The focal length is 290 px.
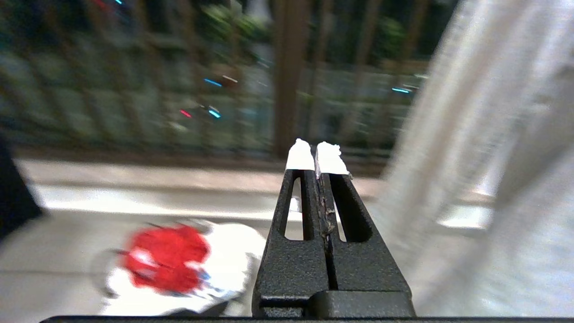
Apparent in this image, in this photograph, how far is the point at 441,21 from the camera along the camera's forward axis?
841 millimetres

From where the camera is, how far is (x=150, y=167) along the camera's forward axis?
1.21 meters

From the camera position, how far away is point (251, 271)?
2.642ft

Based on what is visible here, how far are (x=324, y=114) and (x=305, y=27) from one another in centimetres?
32.7

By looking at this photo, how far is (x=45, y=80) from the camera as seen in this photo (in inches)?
41.67

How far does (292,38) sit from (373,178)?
0.64 meters

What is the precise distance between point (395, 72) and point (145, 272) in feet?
3.13

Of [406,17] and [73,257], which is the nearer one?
[406,17]

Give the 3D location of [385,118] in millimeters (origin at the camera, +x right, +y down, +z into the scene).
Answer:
(361, -161, 1084)

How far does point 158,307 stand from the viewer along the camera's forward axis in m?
0.74

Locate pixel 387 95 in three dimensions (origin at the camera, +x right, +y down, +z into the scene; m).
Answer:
(0.346, -0.233, 1.020)

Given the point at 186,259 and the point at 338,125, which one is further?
the point at 338,125

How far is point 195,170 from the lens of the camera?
120.3 centimetres

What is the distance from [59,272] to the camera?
1164mm

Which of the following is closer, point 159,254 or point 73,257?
point 159,254

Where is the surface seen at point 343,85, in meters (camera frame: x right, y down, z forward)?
(0.188, -0.260, 1.000)

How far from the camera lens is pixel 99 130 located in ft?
3.94

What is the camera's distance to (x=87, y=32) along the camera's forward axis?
927 millimetres

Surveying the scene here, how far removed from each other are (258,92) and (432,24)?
1.899ft

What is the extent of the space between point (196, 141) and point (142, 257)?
1.819ft

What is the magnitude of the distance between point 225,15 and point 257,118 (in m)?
0.37
